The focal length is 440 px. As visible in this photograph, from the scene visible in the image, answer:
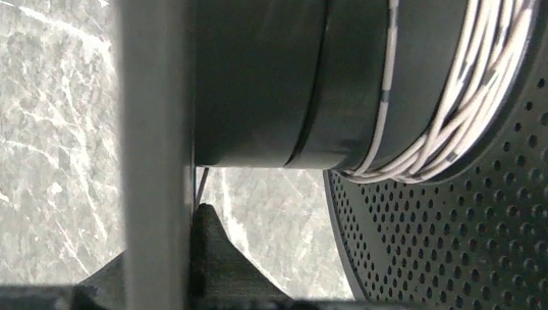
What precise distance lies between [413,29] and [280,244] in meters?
0.294

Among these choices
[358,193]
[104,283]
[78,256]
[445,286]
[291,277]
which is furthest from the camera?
[78,256]

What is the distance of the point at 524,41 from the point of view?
0.296 ft

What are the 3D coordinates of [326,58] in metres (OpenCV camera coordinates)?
(0.010, -0.018, 0.086)

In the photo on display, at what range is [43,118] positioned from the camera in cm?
39.4

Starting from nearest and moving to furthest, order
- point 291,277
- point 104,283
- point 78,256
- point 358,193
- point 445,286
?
point 104,283, point 445,286, point 358,193, point 291,277, point 78,256

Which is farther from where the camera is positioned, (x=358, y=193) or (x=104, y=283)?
(x=358, y=193)

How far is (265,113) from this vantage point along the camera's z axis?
90mm

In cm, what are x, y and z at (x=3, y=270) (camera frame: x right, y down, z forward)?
(-29.3, 12.6, 43.9)

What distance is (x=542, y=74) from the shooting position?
0.088 meters

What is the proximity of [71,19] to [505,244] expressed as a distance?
38.2 cm

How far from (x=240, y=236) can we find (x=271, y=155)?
28.1cm

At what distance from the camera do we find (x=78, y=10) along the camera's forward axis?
0.367m

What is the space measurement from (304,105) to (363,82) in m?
0.012

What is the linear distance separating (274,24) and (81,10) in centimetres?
34.5

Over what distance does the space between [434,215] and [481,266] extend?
1.8 cm

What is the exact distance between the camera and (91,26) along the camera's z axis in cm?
36.7

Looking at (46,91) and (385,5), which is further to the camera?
(46,91)

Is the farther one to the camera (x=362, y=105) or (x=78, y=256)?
(x=78, y=256)

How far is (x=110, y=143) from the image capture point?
0.383 meters

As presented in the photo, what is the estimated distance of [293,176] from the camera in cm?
35.2

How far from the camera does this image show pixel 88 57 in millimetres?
373

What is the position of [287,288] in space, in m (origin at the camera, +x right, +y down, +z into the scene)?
(0.010, 0.110, 0.369)
